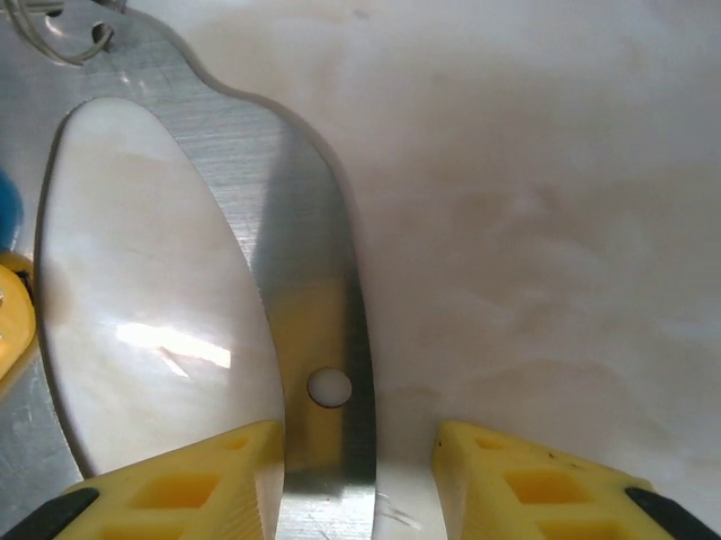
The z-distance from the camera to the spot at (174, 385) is 0.094 meters.
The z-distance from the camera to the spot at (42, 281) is 0.091 meters.
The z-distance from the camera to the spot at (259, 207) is 0.083 meters.
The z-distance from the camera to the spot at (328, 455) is 0.095 meters.
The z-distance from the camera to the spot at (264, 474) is 0.079 meters.
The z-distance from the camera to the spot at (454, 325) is 0.085 meters.
